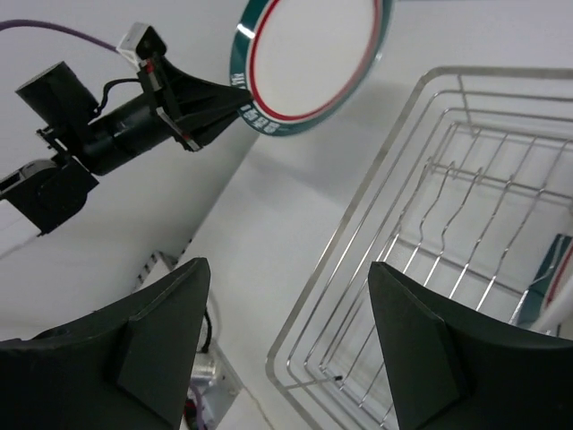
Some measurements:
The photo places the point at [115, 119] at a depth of 39cm.
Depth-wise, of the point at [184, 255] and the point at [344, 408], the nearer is the point at [344, 408].
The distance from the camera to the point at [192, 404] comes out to 57cm.
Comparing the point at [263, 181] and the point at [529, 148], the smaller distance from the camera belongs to the point at [529, 148].
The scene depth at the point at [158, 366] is 10cm.
